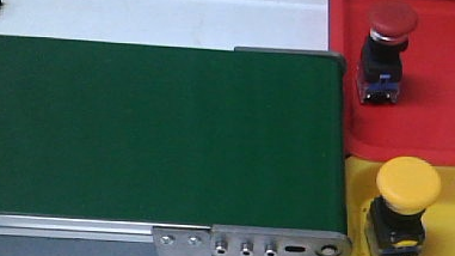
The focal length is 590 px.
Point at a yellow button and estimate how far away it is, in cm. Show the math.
Location: (409, 182)
Opposite edges: (392, 159), (427, 208)
Apparent size = √((427 − 392)² + (208 − 159)²) = 60 px
Actual size ≈ 3.7 cm
Depth = focal length × actual size / apparent size = 590 × 3.7 / 60 = 36.4 cm
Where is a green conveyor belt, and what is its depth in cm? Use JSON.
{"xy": [32, 127], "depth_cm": 36.4}
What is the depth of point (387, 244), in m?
0.370
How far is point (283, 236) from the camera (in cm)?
32.7
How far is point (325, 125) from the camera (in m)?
0.377
